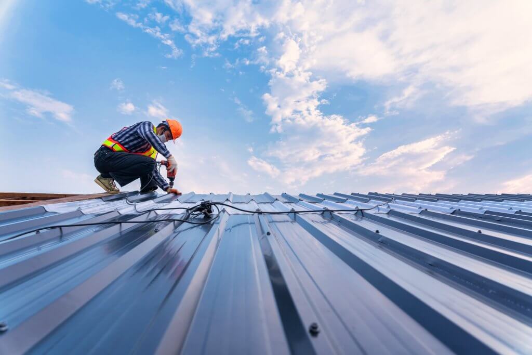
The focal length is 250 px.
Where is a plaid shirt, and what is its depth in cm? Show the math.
Pixel: (142, 144)
Edge pixels: (129, 126), (169, 186)
Size in pixels = √((169 - 129)² + (186 - 126)²) = 72 px
True size ≈ 85.6 cm
Distance = focal length · true size / size in pixels = 250 · 85.6 / 72 = 297.2 cm
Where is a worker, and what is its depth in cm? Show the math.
Pixel: (136, 156)
Edge pixels: (94, 180), (182, 130)
Size in pixels = √((182 - 94)² + (180 - 130)²) = 101 px
True size ≈ 122.2 cm
Distance = focal length · true size / size in pixels = 250 · 122.2 / 101 = 302.5 cm
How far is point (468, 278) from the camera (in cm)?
123.9
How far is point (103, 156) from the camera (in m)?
2.88
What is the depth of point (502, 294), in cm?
116.0
